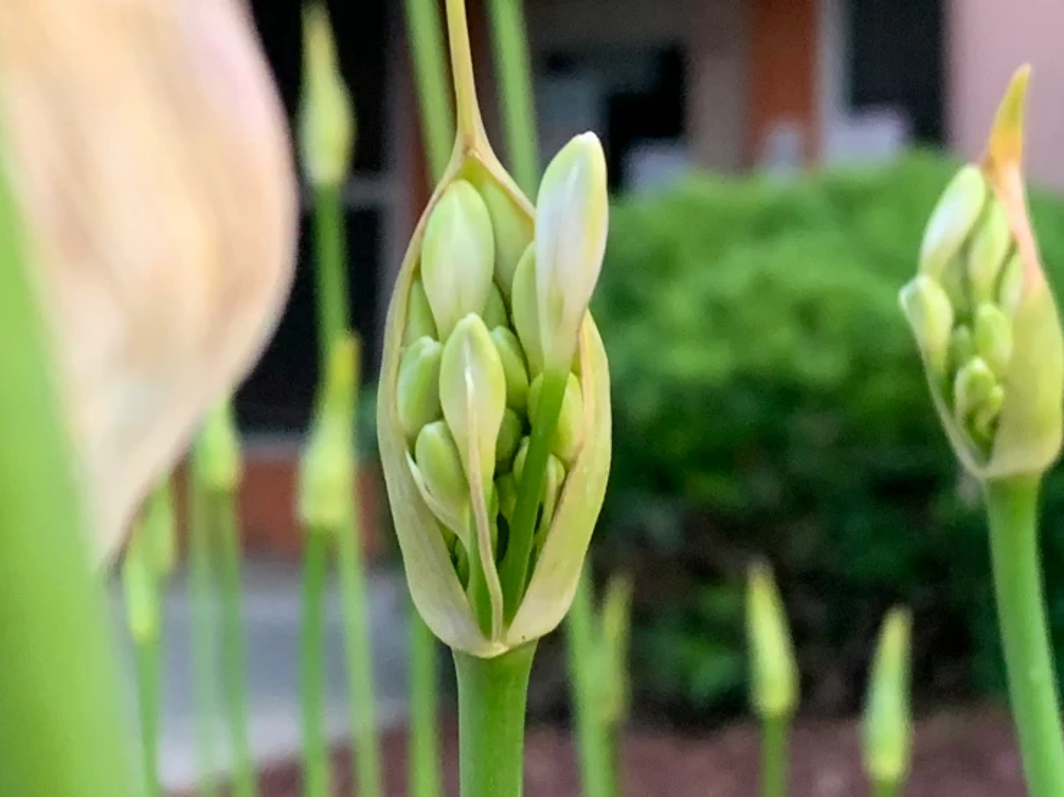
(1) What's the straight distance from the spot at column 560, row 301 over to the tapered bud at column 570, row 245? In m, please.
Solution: 0.006m
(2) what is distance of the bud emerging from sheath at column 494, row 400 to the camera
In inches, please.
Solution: 7.5in
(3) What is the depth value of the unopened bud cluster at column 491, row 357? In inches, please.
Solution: 7.5in
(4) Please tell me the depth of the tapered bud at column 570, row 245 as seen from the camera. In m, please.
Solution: 0.190m
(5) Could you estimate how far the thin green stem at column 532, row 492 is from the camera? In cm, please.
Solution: 18.9cm
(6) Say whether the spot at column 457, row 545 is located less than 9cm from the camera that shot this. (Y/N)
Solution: N
